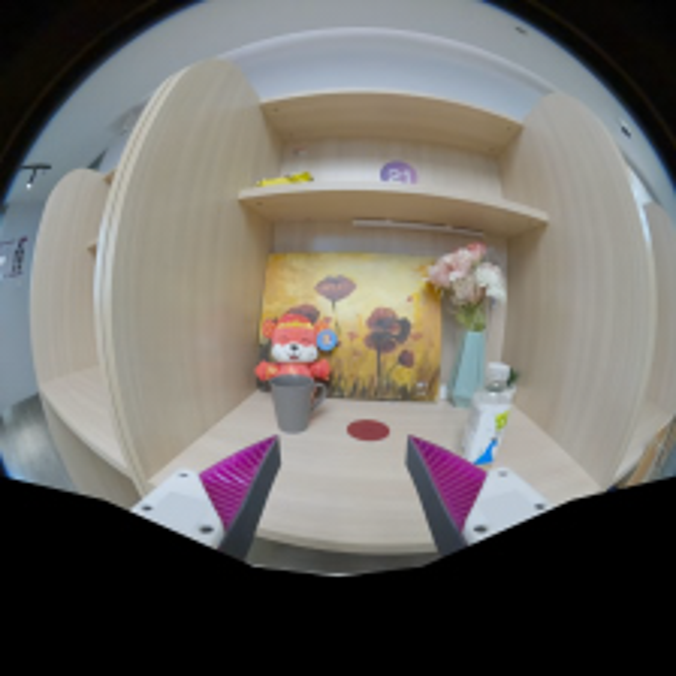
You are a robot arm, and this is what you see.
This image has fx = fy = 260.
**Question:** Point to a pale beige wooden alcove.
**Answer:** x=182, y=242

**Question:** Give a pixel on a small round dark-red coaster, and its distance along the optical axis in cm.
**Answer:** x=369, y=433, 51.4 centimetres

